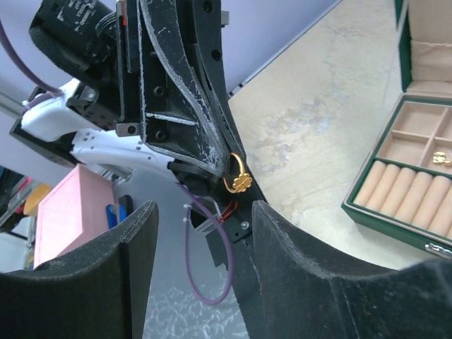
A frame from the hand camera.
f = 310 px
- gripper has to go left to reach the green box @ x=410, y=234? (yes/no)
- no
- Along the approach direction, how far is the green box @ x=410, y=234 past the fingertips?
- Still 7cm.
